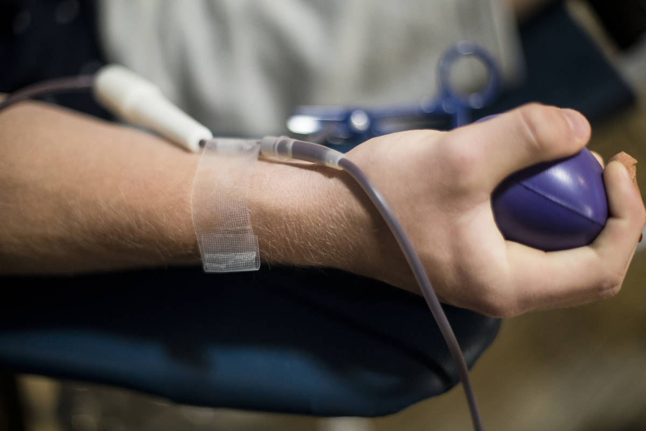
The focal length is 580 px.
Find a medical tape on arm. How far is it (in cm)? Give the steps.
Location: (225, 206)
Opposite edges: (224, 139), (225, 271)
Size in the image = √((225 - 224)² + (271 - 139)²) = 132 px
True size ≈ 6.5 cm
Depth = focal length · true size / size in the image = 580 · 6.5 / 132 = 28.6 cm
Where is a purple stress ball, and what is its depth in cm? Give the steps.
Location: (553, 203)
Opposite edges: (495, 219), (604, 189)
Size in the image = √((604 - 495)² + (219 - 189)²) = 113 px
True size ≈ 4.8 cm
Depth = focal length · true size / size in the image = 580 · 4.8 / 113 = 24.6 cm
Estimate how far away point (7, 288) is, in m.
0.350
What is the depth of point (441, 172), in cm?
24.5
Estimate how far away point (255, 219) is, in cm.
28.7
